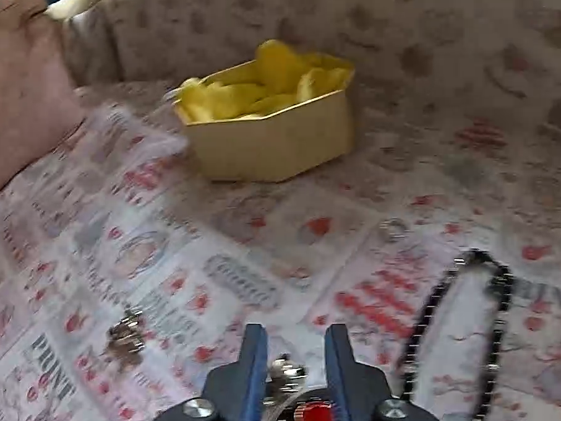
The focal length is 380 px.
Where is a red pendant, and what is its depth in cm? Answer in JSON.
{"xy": [314, 419], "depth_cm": 12.3}
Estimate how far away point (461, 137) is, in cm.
24.6
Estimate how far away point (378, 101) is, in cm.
29.5
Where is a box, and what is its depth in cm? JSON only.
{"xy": [273, 148], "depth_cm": 20.5}
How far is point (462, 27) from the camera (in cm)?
23.8
